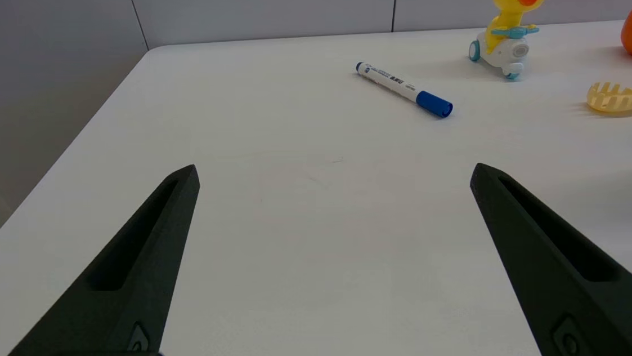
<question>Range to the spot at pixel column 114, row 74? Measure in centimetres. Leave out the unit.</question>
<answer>63.2</answer>
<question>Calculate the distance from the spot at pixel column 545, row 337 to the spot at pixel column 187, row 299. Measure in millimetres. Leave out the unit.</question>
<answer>204</answer>
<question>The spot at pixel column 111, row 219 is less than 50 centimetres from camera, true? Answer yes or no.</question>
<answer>Yes.</answer>
